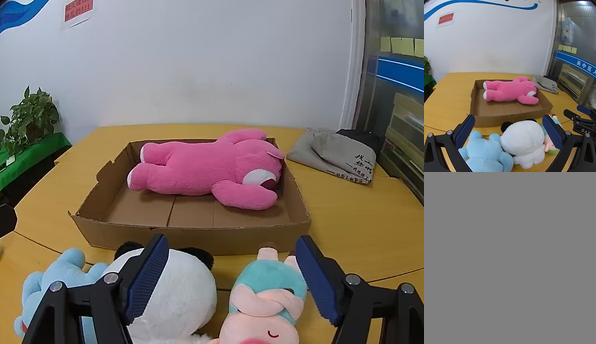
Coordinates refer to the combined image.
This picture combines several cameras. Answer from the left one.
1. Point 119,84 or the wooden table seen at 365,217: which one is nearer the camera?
That would be the wooden table seen at 365,217.
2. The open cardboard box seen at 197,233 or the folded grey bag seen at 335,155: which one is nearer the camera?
That would be the open cardboard box.
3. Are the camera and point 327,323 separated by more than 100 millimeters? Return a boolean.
True
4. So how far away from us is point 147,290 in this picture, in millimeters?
It's 80 millimeters away.
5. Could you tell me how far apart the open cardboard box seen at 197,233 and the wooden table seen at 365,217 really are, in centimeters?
It's about 42.3 centimeters.
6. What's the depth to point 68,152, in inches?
32.0 inches.
